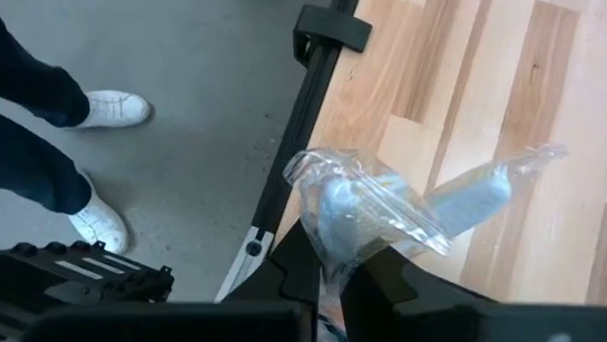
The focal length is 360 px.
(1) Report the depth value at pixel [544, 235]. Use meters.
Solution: About 0.281 meters.
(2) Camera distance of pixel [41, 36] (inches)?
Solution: About 48.8 inches.
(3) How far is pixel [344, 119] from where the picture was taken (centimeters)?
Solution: About 29.6 centimeters.
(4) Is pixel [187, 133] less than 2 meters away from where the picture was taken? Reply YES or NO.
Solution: YES.
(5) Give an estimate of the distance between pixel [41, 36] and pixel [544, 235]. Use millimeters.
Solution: About 1561 millimeters.
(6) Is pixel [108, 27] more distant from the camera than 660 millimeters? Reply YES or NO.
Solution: YES.
